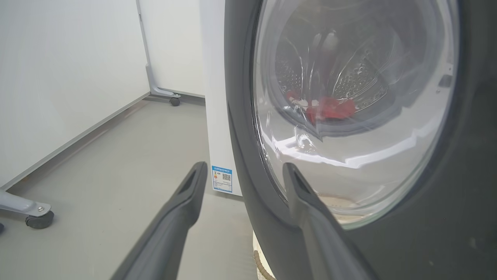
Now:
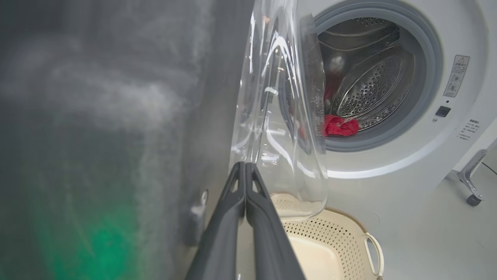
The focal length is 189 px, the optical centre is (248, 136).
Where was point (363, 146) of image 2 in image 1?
[361, 128]
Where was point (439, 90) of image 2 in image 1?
[441, 58]
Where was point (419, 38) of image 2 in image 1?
out of view
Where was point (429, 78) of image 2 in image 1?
[429, 45]
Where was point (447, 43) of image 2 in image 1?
[446, 2]
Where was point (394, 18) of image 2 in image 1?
out of view
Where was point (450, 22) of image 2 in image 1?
out of view
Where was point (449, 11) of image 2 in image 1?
out of view
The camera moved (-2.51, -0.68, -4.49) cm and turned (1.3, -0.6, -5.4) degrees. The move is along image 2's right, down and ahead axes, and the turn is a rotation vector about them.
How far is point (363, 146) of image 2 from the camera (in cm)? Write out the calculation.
Match in image 1: (361, 128)
Lens distortion: small
Corrected for the turn = (361, 128) rotated by (-1.3, 0.6, 5.4) degrees = (364, 143)
Parallax in y = 143 - 146 = -3 px, too small to triangulate
Depth by eye: about 45.4 cm
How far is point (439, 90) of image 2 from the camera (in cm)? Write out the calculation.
Match in image 1: (441, 58)
Lens distortion: too large to triangulate
Depth by eye: about 35.2 cm
